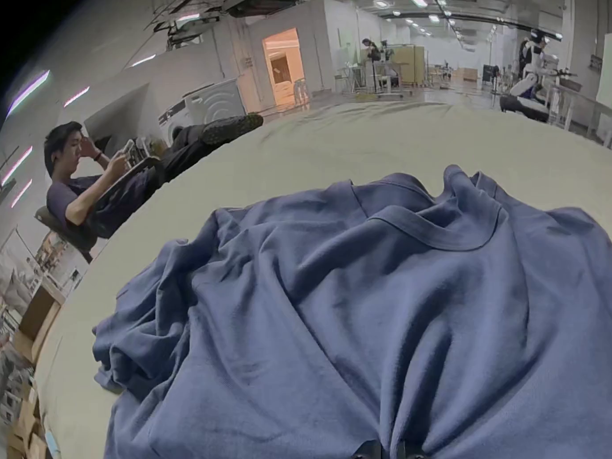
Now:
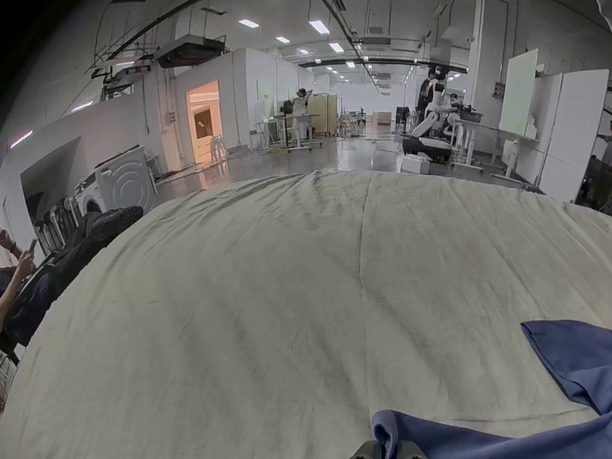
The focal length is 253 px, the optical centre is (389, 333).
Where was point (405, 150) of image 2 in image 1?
[502, 107]
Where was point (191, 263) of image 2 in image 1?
[399, 137]
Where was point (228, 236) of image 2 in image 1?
[425, 128]
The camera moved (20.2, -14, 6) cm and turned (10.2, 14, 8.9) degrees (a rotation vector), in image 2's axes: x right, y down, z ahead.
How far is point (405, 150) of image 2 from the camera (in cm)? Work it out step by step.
Match in image 1: (502, 107)
Lens distortion: too large to triangulate
Depth by eye: about 303.2 cm
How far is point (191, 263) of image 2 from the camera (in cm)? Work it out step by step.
Match in image 1: (399, 137)
Lens distortion: too large to triangulate
Depth by eye: about 31.7 cm
